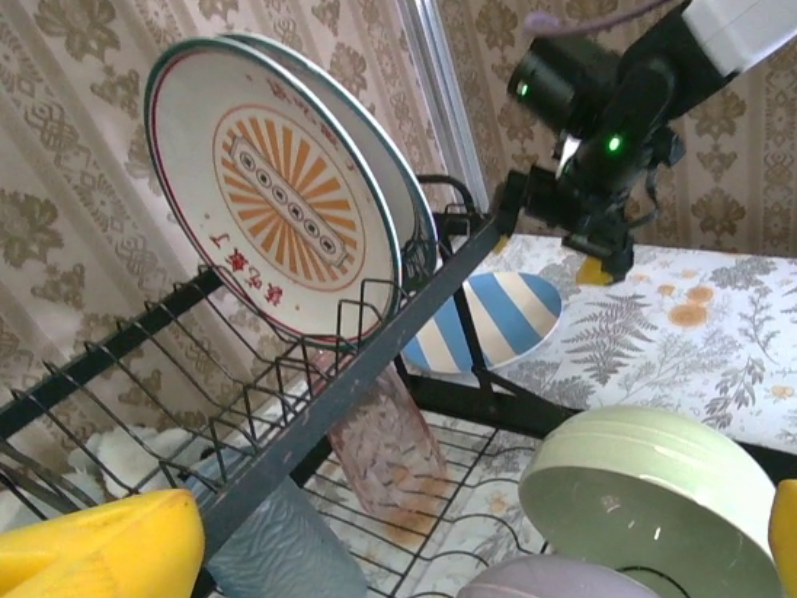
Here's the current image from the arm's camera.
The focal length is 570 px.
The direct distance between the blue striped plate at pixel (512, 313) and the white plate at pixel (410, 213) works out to 37 centimetres.
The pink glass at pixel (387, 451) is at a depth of 47 centimetres.
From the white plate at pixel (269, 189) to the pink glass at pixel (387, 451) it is 23 centimetres.
